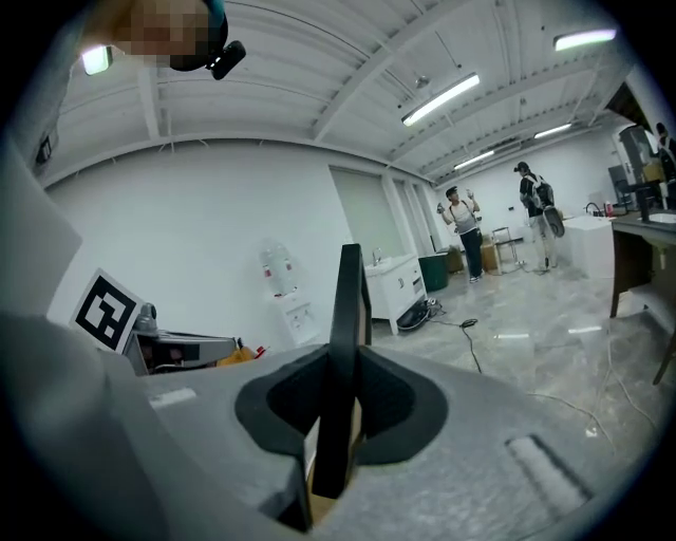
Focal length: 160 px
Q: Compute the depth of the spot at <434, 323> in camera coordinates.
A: I'd estimate 164.5cm.
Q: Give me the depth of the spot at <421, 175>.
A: Maybe 388.3cm.
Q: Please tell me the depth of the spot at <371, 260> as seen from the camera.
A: Maybe 251.7cm.
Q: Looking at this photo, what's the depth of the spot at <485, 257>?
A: Somewhere near 254.3cm.
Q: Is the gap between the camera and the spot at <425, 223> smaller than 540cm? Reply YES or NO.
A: YES
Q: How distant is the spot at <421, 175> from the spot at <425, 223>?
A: 141.5cm or so.
